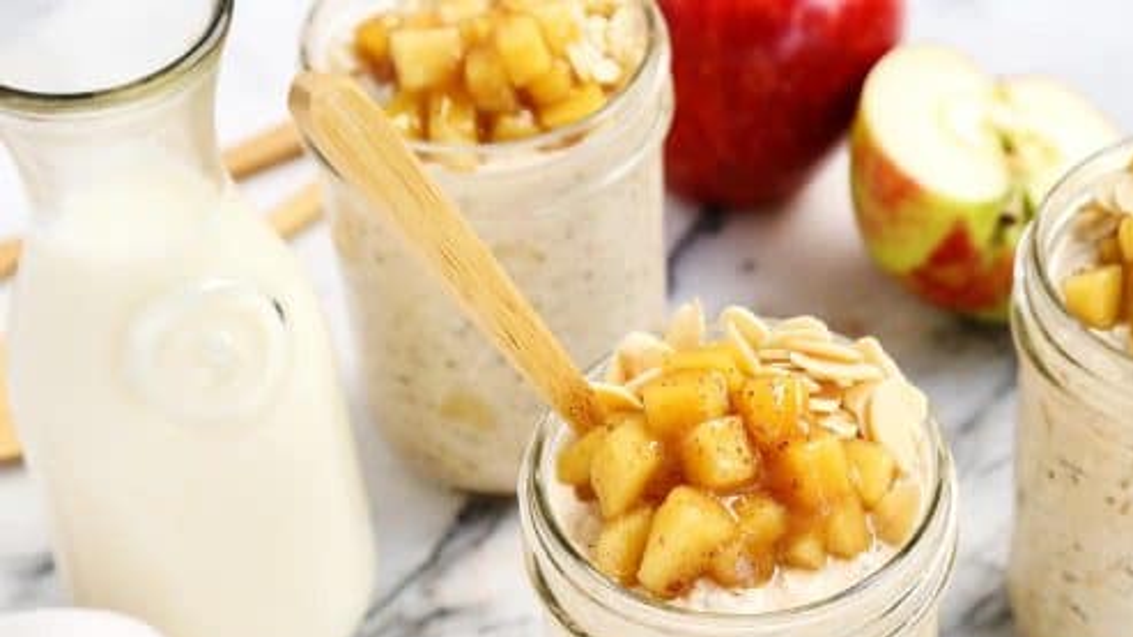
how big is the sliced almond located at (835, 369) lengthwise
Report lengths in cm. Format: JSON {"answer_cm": 1.7}
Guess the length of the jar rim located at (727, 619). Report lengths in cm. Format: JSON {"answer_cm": 7.2}
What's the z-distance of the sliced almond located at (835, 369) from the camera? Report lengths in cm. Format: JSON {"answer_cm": 60.8}
